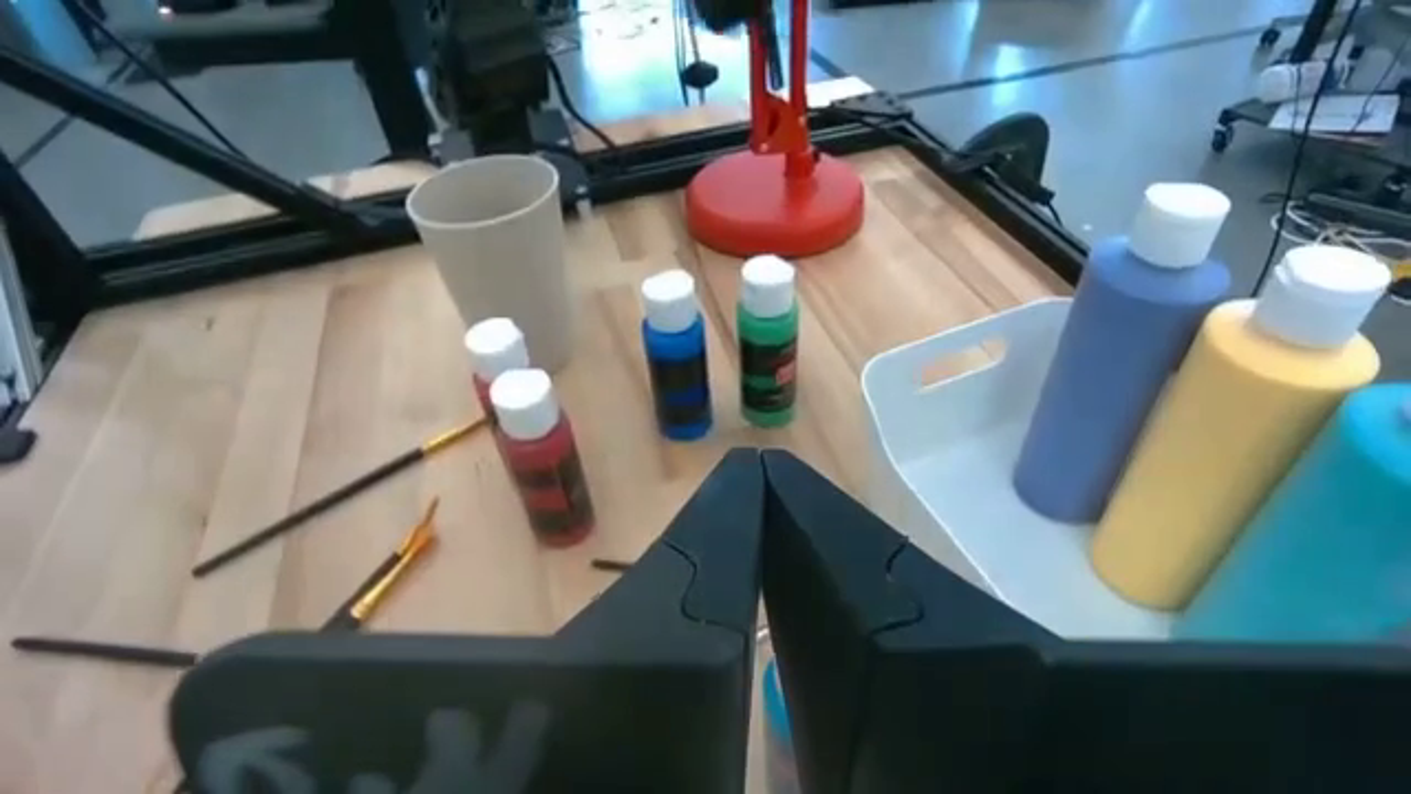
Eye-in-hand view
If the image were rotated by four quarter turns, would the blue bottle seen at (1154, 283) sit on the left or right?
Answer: right
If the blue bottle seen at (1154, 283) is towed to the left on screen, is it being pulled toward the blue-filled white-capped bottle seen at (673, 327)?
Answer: yes
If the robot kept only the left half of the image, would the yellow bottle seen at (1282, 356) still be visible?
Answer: no
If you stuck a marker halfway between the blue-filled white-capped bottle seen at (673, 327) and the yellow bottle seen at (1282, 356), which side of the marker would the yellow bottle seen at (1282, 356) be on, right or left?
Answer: right
